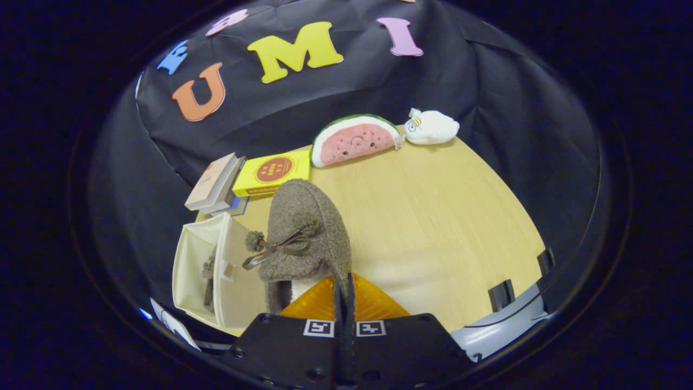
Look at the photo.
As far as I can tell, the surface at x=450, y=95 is 66.6 centimetres from the camera.
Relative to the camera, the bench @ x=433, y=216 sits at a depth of 38.4 centimetres.
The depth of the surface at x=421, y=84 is 62.2 centimetres.
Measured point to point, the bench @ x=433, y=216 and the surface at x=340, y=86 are 69.6 centimetres apart.
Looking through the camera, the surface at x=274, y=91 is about 56.5 centimetres away.
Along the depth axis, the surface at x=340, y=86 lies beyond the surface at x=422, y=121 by 9.8 centimetres.
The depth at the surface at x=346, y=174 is 55.3 centimetres.
